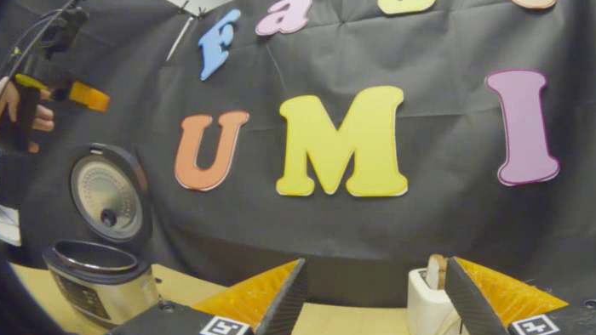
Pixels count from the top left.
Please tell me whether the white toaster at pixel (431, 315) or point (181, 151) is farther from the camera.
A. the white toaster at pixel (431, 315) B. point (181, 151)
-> B.
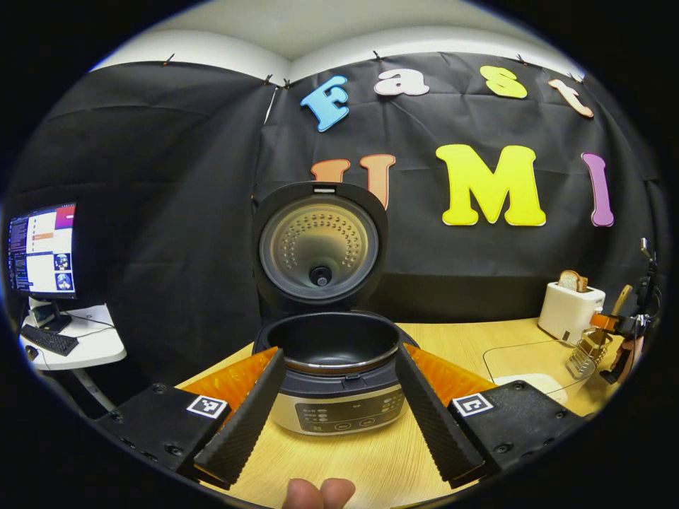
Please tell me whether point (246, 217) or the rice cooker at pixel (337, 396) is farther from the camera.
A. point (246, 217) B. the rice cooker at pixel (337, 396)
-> A.
